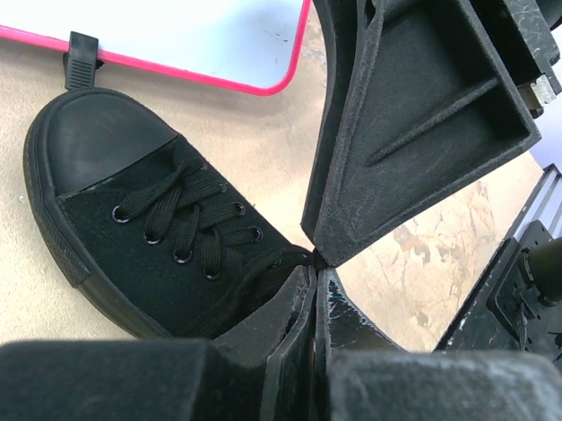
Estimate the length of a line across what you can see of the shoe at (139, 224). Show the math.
Real size ≈ 8.5 cm
Opposite edges: (79, 290), (202, 157)
Size in pixels = √((202 - 79)² + (290 - 157)²) = 181 px
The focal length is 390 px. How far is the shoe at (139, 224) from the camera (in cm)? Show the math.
Depth = focal length · real size / size in pixels = 390 · 8.5 / 181 = 18.3 cm
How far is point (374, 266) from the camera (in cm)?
31.3
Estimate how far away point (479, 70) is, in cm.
12.0
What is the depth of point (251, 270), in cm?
18.6
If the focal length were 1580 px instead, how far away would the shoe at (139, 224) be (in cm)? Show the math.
Depth = focal length · real size / size in pixels = 1580 · 8.5 / 181 = 74.2 cm
